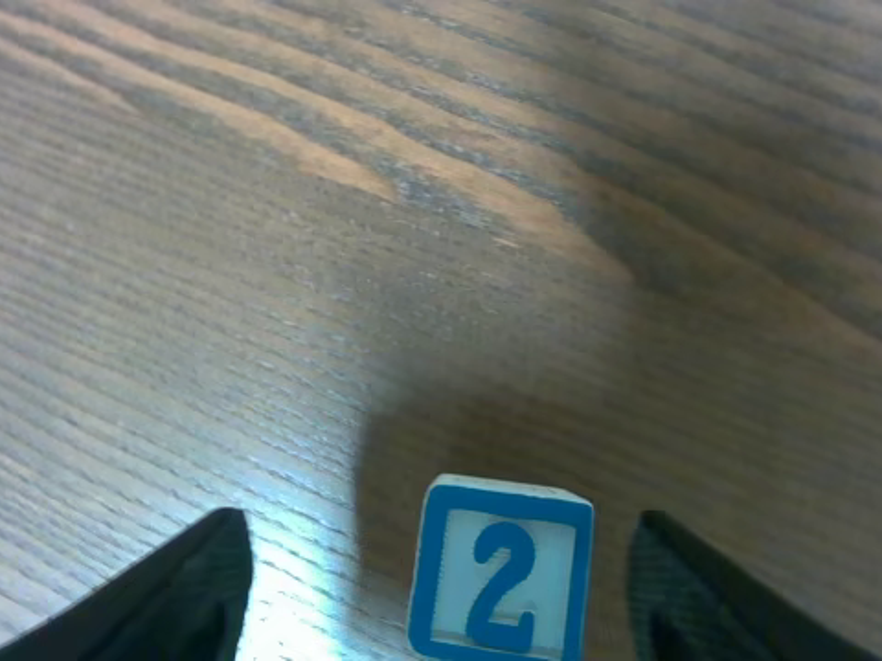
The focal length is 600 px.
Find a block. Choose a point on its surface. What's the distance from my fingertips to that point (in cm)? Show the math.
Where the fingertips would meet: pixel (429, 542), depth: about 9.5 cm
Block: pixel (506, 533), depth: about 10.3 cm
Forward = object depth - fingertip depth = 10.3 - 9.5 = 0.8 cm
Right of the fingertips: about 1.3 cm
Down from the fingertips: about 0.1 cm
Distance = sqrt(forward^2 + right^2 + down^2) = sqrt(0.8^2 + 1.3^2 + 0.1^2) = 1.5 cm
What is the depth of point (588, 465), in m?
0.14
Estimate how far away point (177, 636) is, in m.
0.07
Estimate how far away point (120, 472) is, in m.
0.14
